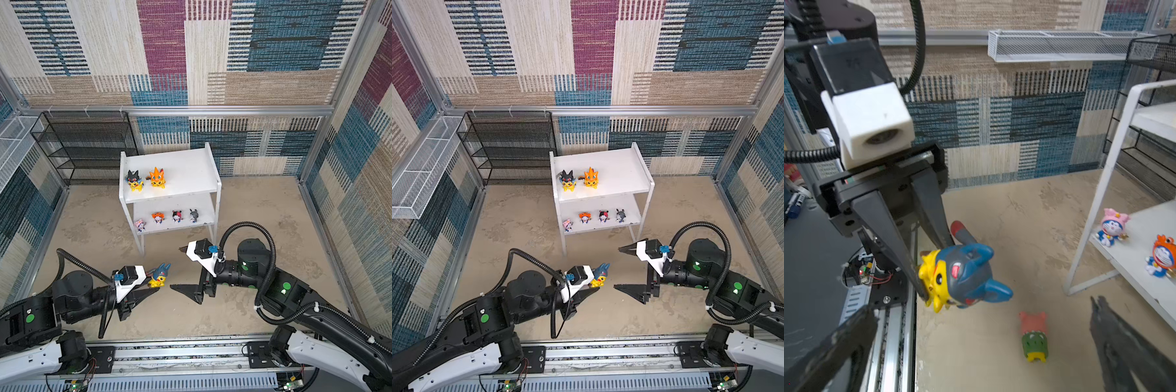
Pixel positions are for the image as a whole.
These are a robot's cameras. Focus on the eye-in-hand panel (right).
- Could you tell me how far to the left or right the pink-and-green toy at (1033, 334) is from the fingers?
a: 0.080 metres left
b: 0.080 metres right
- b: 0.080 metres right
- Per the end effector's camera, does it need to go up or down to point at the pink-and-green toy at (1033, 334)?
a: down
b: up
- a: down
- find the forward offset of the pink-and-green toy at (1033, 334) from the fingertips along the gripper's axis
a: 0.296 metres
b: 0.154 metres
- b: 0.154 metres
